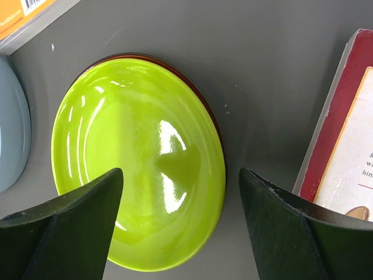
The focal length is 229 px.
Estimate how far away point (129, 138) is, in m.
0.174
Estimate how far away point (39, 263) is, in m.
0.063
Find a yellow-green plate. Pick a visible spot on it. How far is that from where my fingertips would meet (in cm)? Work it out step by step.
Where the fingertips would meet: pixel (180, 173), depth ≈ 14.9 cm
Yellow-green plate: pixel (137, 160), depth ≈ 17.4 cm
Ahead = object depth − fingertip depth = 17.4 − 14.9 = 2.5 cm
Right of the fingertips ≈ -3.4 cm
Down from the fingertips ≈ -0.6 cm
Total distance = √(ahead² + right² + down²) = √(2.5² + (-3.4)² + (-0.6)²) = 4.3 cm
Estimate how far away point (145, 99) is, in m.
0.161
